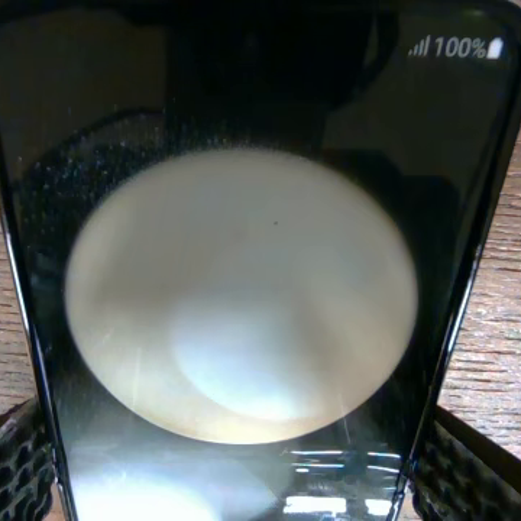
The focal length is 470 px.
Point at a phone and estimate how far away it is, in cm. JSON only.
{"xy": [362, 91], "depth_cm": 5.9}
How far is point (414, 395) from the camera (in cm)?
8.2
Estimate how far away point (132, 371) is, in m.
0.079
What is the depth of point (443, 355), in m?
0.079
